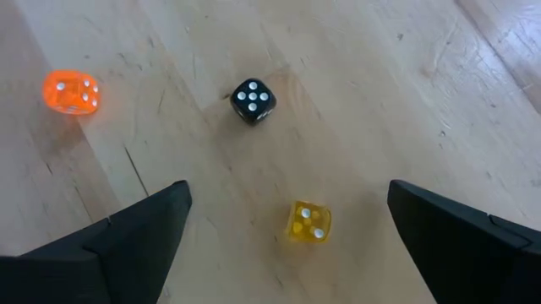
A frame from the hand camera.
### If someone said the small orange die near (70,85) is to the right of the small black die near (252,96) in this photo, would they be right?
no

### If a pointer landed on the small translucent yellow die near (308,224) when it was meant for the small orange die near (70,85), which direction would correct it, right or left?
left

